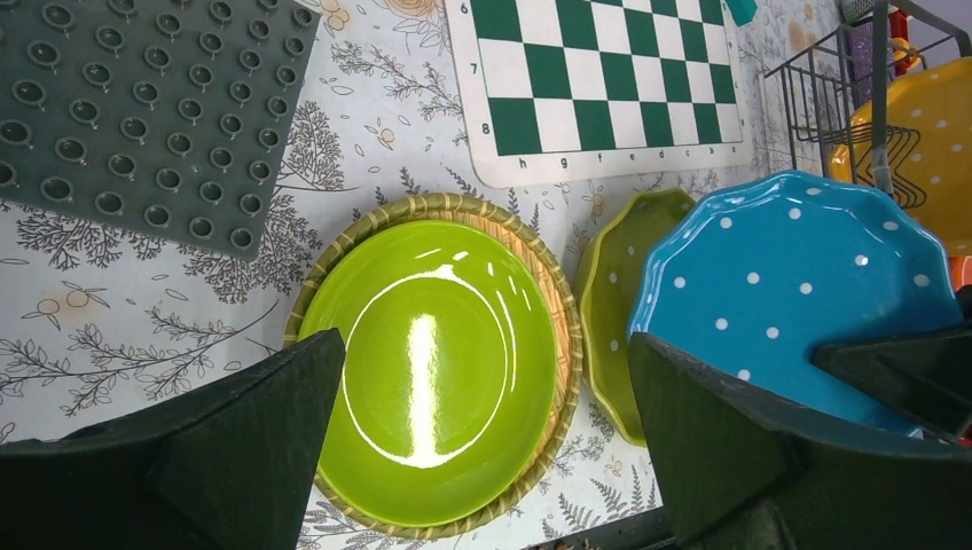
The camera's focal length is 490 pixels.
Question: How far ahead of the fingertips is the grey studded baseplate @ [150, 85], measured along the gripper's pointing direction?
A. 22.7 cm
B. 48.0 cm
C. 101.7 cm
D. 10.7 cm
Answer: D

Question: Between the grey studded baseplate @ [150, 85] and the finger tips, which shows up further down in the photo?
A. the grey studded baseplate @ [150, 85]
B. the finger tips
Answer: B

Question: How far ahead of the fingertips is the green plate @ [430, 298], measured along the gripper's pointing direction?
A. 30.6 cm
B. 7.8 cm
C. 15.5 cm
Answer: B

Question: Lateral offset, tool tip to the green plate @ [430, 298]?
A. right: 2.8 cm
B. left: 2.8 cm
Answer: B

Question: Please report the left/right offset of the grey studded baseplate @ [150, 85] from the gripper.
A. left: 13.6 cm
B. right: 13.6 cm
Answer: A

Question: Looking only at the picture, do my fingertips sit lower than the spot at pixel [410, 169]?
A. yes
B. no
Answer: A

